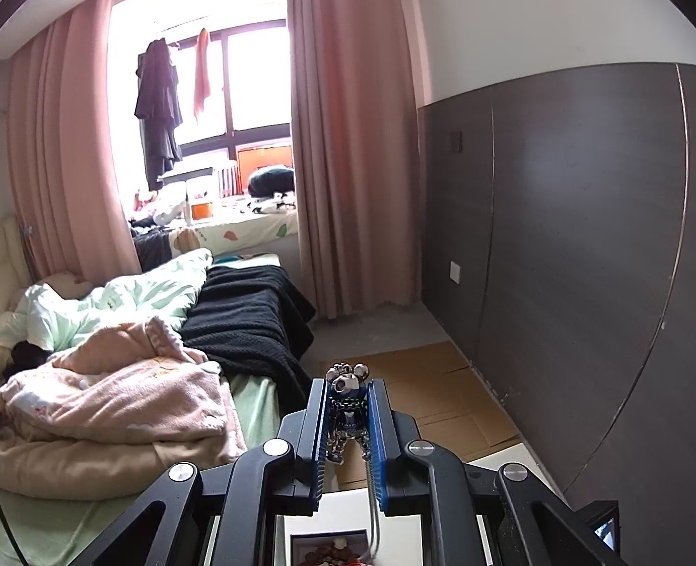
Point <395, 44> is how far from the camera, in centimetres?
125.6 centimetres
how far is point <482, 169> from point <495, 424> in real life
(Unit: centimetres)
97.1 centimetres
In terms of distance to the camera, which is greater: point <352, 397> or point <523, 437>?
Point <523, 437>
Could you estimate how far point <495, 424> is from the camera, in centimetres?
98.6 centimetres
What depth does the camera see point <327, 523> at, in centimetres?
36.5 centimetres
